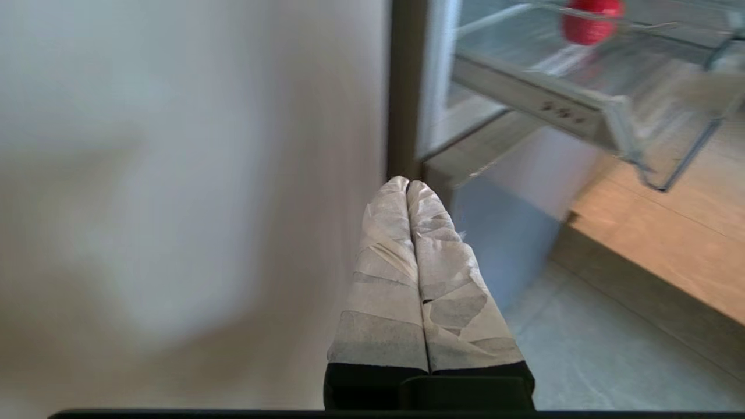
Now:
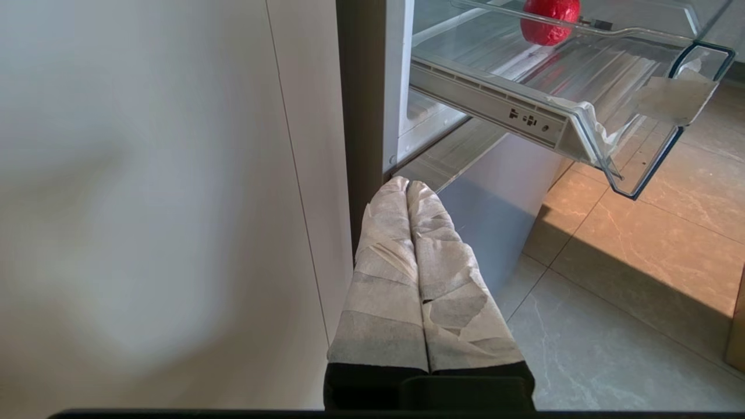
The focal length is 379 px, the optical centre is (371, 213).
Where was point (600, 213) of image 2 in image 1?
[632, 223]
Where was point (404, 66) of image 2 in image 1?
[445, 57]
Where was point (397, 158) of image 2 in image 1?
[430, 147]
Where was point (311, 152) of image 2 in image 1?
[352, 133]
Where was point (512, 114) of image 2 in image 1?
[545, 107]
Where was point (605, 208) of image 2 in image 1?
[637, 218]
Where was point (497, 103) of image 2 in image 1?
[531, 96]
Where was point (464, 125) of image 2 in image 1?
[499, 119]
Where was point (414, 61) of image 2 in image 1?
[455, 54]
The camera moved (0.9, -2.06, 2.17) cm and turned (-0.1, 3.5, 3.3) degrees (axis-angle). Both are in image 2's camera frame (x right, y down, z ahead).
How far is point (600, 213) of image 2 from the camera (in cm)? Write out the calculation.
Match in image 1: (632, 223)
Lens distortion: small
Without the rotation = (632, 223) rotated by (0.1, -3.5, -3.3) degrees = (599, 208)
Shift in y = 208 - 213 = -5 px, too small to triangulate
Estimated depth ≈ 142.8 cm
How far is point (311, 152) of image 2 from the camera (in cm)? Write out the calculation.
Match in image 1: (352, 133)
Lens distortion: small
Without the rotation = (352, 133) rotated by (0.1, -3.5, -3.3) degrees = (324, 134)
Shift in y = 134 - 152 = -18 px
Pixels from centre = 134 - 213 = -79 px
Depth = (focal length × move down - pixels from centre × move ahead) / shift = (379 × (-2.06) - (-79) × 2.17) / (-18) = (-780.74 - (-171.43)) / (-18) = -609.31 / (-18) = 33.9 cm
